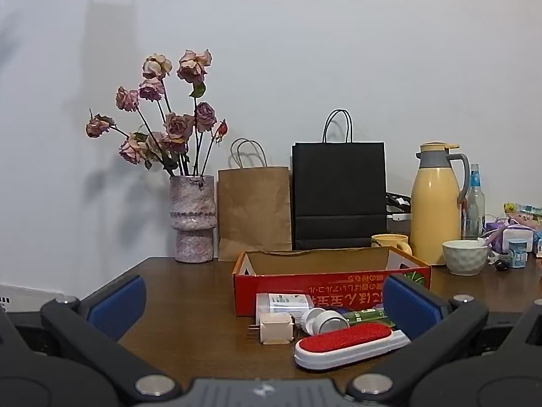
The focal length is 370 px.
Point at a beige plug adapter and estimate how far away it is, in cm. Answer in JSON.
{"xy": [275, 327], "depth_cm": 46.3}
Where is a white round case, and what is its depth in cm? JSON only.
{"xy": [325, 319], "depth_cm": 45.0}
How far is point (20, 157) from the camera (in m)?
1.110
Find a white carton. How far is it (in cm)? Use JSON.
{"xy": [283, 302], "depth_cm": 51.9}
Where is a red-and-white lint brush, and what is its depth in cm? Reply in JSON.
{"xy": [350, 344], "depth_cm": 39.6}
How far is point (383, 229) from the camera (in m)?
0.978
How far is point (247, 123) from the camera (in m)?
1.101
